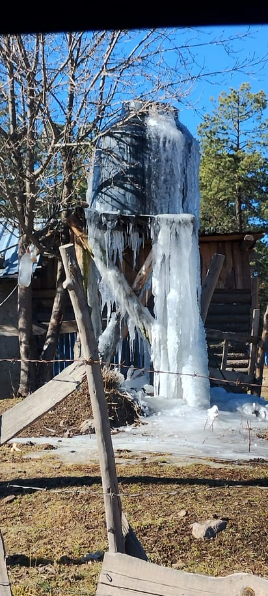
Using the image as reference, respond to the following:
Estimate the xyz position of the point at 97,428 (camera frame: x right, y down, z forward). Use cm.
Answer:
(-21, 76, 353)

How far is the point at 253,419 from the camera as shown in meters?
9.73

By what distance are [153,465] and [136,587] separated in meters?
3.95

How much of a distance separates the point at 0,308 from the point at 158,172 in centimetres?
565

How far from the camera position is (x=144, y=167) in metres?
11.8

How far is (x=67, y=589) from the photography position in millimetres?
3705

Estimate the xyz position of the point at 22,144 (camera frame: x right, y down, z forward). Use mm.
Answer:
(-2591, -3551, 14180)

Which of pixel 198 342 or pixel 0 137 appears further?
pixel 0 137

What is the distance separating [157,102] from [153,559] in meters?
10.1

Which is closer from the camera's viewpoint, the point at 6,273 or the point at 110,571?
the point at 110,571

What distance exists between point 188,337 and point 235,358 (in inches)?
209

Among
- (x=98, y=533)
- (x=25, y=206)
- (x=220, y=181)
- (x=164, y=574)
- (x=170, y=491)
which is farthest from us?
(x=220, y=181)

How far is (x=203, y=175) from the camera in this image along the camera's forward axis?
2562 cm

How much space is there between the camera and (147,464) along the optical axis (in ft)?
22.1

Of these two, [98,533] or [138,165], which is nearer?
[98,533]

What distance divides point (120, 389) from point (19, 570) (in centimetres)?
597

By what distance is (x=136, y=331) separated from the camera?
11.7 metres

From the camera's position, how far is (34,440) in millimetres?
8461

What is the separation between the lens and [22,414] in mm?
3963

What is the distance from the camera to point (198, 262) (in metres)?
10.9

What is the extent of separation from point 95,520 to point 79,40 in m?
10.2

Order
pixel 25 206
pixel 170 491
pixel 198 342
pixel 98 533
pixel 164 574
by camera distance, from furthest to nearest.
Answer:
pixel 25 206 → pixel 198 342 → pixel 170 491 → pixel 98 533 → pixel 164 574

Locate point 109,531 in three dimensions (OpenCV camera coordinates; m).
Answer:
(-0.13, 1.24, 3.25)
